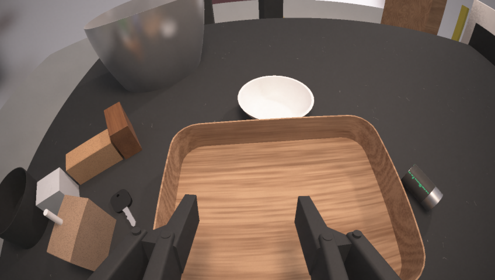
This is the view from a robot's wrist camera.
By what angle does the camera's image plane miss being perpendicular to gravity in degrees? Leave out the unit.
41
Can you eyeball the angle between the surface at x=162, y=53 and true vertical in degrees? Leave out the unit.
11
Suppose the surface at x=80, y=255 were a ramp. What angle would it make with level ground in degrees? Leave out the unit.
90
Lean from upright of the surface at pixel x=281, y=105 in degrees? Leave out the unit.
90
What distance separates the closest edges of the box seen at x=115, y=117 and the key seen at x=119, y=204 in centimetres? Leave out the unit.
5
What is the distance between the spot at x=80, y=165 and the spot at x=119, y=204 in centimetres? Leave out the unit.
7
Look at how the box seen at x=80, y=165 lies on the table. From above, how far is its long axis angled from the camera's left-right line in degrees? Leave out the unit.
36
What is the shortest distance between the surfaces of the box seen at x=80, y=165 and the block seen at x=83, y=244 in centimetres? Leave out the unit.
6
